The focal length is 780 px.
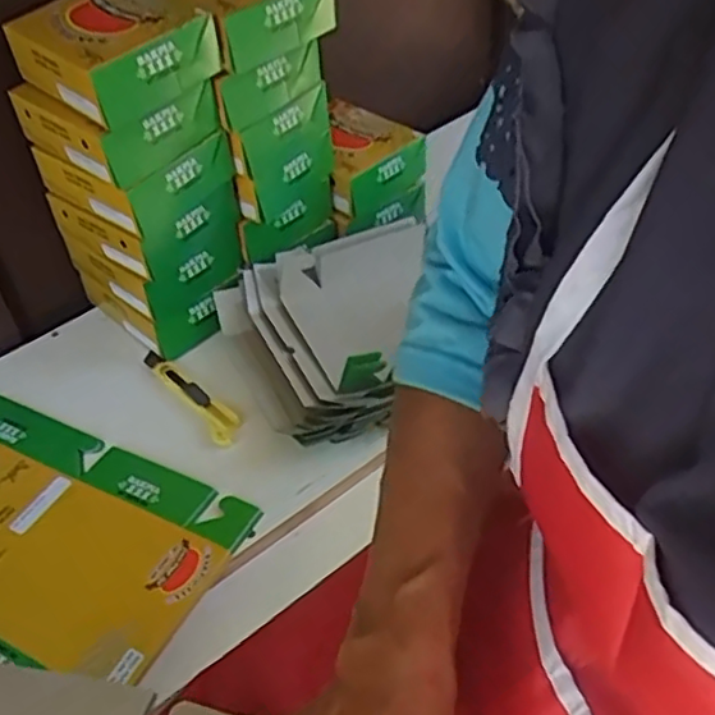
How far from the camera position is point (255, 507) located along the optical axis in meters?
0.690

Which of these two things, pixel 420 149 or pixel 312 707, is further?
pixel 420 149

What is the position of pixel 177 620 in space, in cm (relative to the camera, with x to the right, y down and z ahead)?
(-14.6, 21.4, 61.4)

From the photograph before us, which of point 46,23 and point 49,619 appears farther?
point 46,23

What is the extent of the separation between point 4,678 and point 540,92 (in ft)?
1.390

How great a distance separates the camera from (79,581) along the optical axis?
2.066 feet

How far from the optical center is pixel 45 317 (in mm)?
889

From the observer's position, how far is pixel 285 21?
72.4cm

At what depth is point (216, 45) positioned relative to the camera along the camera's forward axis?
27.13 inches

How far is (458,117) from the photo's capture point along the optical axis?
3.833 ft

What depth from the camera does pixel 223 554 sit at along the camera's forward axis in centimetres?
65.3

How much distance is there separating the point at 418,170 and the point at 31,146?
0.436 m

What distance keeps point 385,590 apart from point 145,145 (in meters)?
0.492

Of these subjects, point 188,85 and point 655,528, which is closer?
point 655,528

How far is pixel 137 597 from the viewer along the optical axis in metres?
0.623

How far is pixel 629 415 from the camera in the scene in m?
0.243

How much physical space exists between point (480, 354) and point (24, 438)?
0.550 meters

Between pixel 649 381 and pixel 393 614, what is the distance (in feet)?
0.533

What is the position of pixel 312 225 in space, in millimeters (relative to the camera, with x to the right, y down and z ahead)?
(-52, -148, 898)

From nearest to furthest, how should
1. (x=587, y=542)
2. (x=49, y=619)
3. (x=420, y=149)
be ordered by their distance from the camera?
(x=587, y=542) < (x=49, y=619) < (x=420, y=149)

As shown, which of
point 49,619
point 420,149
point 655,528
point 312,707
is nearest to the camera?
point 655,528

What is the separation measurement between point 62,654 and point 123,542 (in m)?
0.110

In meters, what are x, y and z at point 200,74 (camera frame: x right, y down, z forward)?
(-0.139, -0.247, 0.697)
